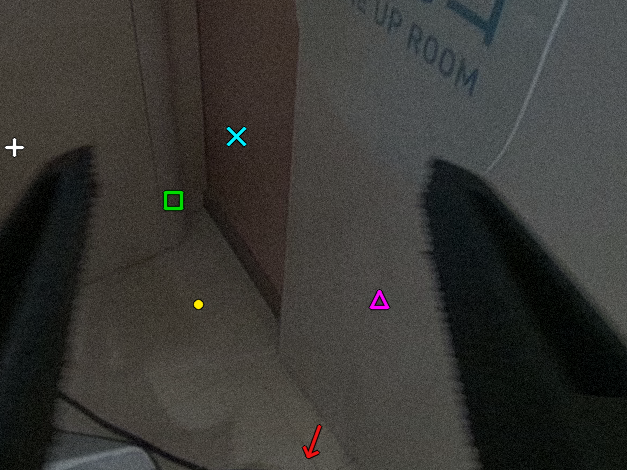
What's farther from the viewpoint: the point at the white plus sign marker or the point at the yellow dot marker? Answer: the point at the yellow dot marker
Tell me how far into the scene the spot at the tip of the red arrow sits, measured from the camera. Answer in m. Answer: 0.900 m
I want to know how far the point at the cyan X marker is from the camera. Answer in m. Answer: 0.916 m
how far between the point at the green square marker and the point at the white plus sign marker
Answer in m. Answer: 0.291 m
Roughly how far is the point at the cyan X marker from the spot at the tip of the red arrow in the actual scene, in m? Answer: 0.424 m
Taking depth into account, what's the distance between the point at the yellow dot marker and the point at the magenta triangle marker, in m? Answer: 0.459 m
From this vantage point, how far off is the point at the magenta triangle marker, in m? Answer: 0.636 m
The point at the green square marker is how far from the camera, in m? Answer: 1.059 m
